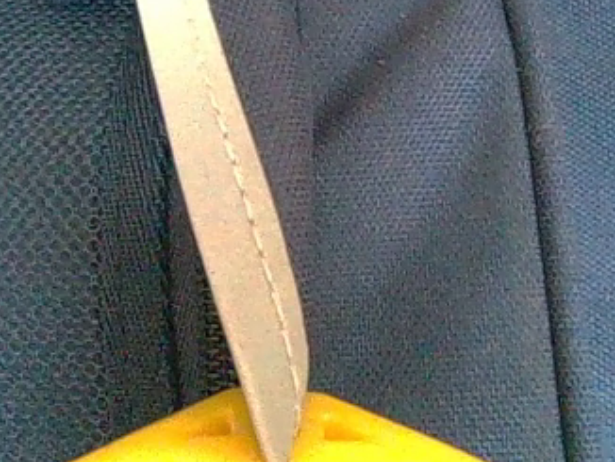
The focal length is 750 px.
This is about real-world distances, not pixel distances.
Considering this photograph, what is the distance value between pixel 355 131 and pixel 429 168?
0.013 m

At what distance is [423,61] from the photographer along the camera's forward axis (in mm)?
117

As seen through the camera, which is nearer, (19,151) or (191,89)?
(191,89)

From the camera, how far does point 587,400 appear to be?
11.3 cm

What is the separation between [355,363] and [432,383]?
0.012 meters

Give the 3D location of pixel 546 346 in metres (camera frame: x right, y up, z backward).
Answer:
(0.035, -0.017, -0.114)

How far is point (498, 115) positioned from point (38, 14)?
0.072 meters

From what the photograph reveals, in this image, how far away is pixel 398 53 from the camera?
0.116 meters

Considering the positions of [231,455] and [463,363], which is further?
[463,363]

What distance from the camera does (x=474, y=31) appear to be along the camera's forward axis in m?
0.119

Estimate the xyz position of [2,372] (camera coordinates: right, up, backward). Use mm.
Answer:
(-41, -19, -100)

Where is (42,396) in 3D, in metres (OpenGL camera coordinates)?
(-0.035, -0.022, -0.100)

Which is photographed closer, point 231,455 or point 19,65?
point 231,455

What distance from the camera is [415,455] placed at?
3.01 inches

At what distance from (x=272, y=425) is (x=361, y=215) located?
0.145ft

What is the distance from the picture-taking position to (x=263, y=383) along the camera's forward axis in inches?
3.01

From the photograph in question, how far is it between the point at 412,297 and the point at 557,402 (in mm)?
26

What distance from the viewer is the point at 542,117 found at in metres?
0.118

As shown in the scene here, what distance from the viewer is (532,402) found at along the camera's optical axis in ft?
0.368

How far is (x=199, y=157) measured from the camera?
3.17 inches
